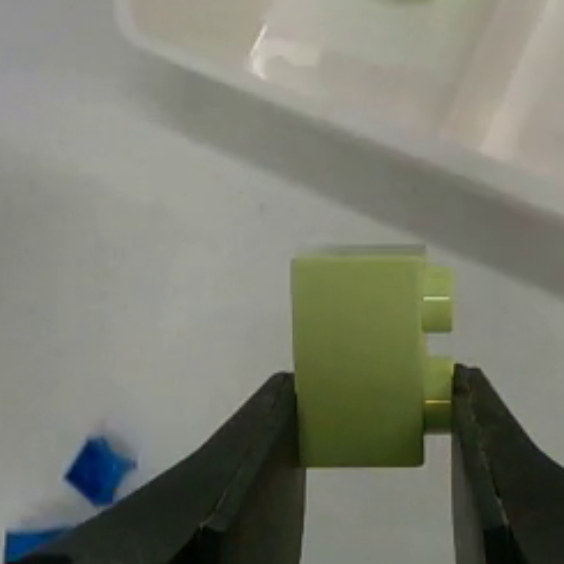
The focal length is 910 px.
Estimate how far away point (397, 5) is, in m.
0.29
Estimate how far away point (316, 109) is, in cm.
23.1
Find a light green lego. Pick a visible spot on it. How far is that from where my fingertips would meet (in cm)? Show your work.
Where the fingertips would meet: at (380, 391), depth ≈ 14.9 cm
Light green lego: at (362, 355), depth ≈ 13.3 cm
Ahead = object depth − fingertip depth = 13.3 − 14.9 = -1.6 cm
Right of the fingertips ≈ -0.2 cm
Down from the fingertips ≈ -0.7 cm
Distance = √(ahead² + right² + down²) = √((-1.6)² + (-0.2)² + (-0.7)²) = 1.8 cm
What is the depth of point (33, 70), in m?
0.33
